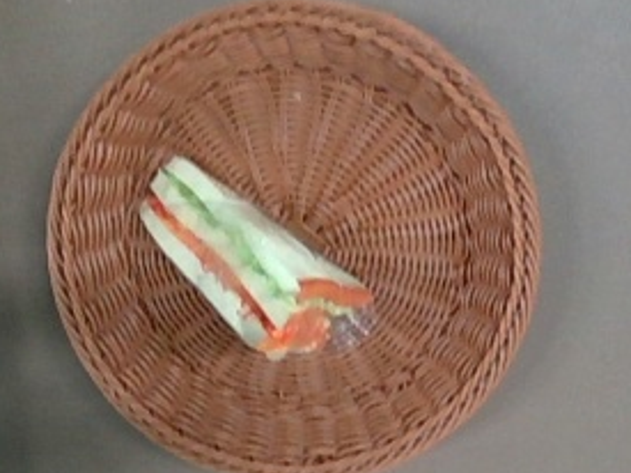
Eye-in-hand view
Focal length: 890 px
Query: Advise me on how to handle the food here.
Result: Grip it gently across its sides so the soft bread and filling don't get squashed.
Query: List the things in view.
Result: A wrapped sandwich, a woven basket
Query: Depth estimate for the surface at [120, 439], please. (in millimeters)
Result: Somewhere near 613 millimetres.
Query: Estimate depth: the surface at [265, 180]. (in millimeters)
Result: 561 millimetres or so.
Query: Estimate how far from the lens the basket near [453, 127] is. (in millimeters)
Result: It's about 532 millimetres away.
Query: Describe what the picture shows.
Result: Seen from above, a sandwich in clear wrapping lies in a round brown woven basket on a plain grey surface.
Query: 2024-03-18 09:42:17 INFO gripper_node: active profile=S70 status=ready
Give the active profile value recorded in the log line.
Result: S70
